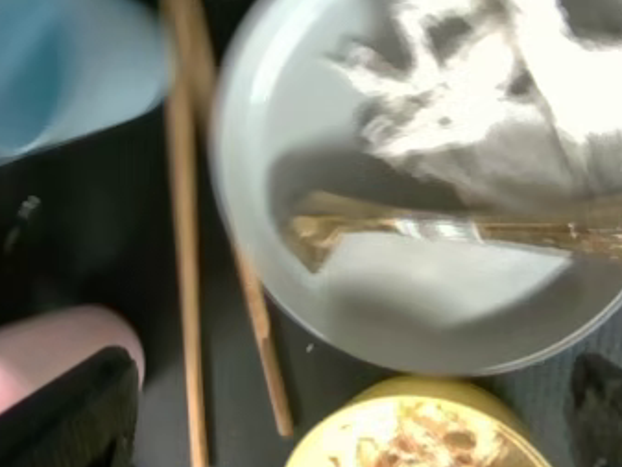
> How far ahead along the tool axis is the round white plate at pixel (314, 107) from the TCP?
18.6cm
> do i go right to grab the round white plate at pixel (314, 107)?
Nope
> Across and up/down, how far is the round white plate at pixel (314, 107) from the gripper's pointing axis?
Left by 1.6cm, then down by 2.0cm
